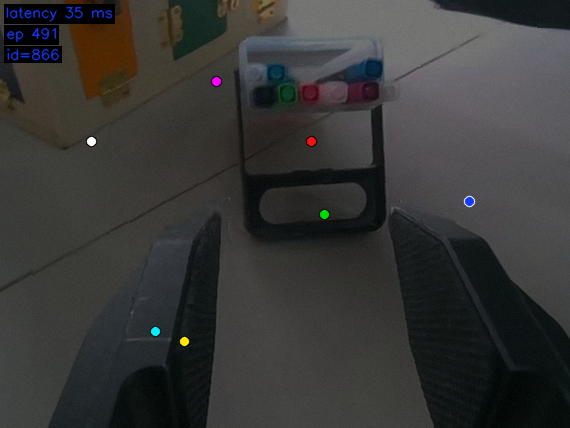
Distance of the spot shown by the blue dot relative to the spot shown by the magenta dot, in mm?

222mm

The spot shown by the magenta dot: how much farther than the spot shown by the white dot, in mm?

71mm

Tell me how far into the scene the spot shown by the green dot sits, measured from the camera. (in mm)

286mm

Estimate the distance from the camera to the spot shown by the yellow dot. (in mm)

63mm

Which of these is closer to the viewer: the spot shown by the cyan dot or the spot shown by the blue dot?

The spot shown by the cyan dot

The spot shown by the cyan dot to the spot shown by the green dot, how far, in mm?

229mm

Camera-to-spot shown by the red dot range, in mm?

342mm

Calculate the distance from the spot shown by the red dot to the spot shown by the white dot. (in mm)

154mm

